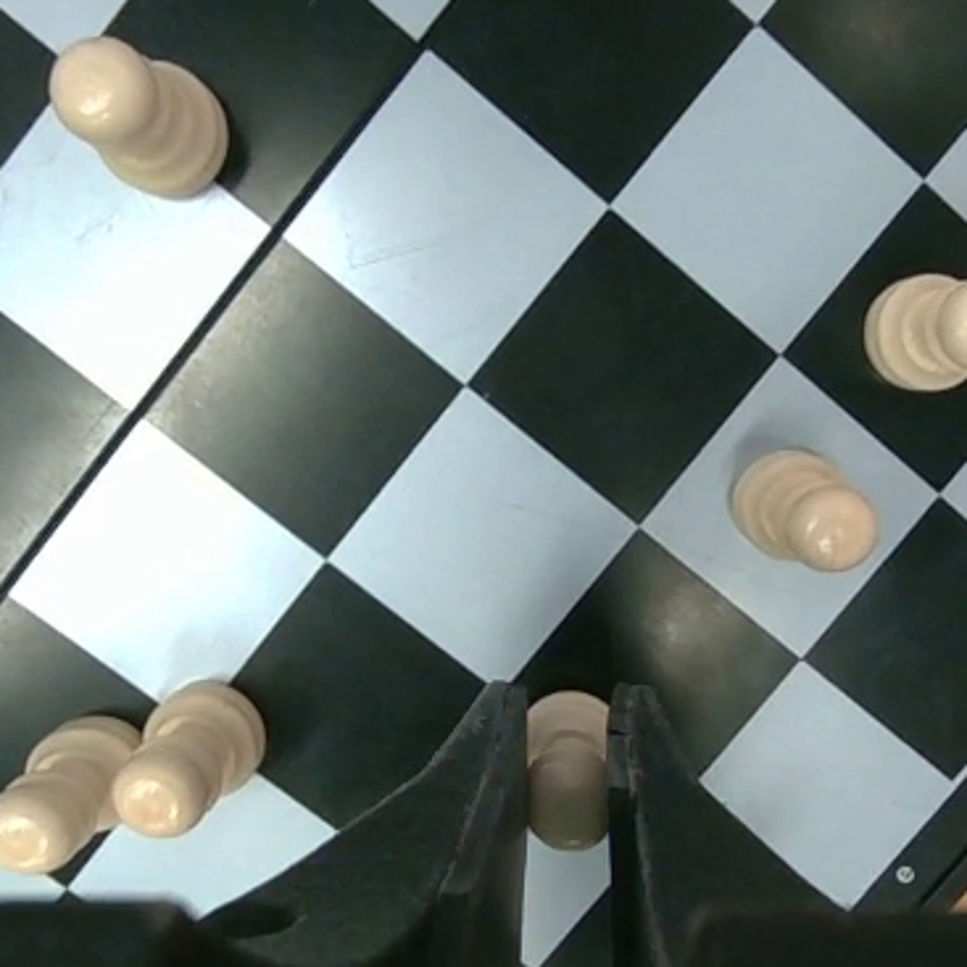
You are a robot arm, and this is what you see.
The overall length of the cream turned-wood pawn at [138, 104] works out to 2.3 centimeters.
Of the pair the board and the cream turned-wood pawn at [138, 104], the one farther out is the board.
